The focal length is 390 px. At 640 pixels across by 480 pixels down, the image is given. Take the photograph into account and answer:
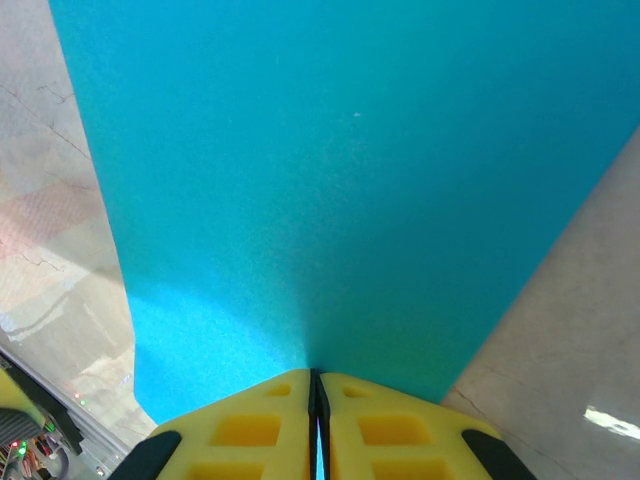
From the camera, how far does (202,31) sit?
0.201 ft

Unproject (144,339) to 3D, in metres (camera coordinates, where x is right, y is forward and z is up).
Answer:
(-0.061, 0.140, -0.035)

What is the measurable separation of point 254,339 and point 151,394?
99 mm

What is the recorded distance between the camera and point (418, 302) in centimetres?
6.4

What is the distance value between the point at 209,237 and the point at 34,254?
0.12 m

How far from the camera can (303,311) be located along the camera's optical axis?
82 mm

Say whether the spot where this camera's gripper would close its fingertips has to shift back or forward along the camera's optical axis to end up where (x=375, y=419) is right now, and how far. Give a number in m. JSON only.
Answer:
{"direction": "back", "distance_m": 0.024}

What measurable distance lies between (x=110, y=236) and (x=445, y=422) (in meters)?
0.10

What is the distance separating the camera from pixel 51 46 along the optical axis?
85 mm

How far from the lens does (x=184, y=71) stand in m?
0.07

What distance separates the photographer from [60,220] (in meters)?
0.13

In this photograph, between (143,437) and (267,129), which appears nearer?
(267,129)

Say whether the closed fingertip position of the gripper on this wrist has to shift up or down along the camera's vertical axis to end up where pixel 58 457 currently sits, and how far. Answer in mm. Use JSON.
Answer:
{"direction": "down", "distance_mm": 180}

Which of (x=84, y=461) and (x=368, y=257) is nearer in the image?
(x=368, y=257)

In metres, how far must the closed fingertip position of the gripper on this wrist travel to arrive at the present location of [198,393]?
0.06

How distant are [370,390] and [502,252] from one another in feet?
0.13

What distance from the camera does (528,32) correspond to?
0.04 metres

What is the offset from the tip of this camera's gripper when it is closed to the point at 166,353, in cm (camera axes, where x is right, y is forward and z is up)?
(-5.3, 4.3, -0.4)

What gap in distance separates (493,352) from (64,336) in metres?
0.22

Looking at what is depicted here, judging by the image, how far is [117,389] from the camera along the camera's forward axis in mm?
199

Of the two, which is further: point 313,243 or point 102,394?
point 102,394

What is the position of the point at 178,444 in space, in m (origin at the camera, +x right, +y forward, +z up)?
(-0.021, 0.060, -0.031)

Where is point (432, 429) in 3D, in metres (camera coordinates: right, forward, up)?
(0.019, 0.063, -0.030)

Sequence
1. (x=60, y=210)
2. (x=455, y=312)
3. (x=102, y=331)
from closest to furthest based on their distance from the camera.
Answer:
(x=455, y=312)
(x=60, y=210)
(x=102, y=331)

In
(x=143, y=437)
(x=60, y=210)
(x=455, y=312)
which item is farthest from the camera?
(x=143, y=437)

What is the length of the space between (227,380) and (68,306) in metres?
0.10

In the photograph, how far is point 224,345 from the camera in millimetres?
108
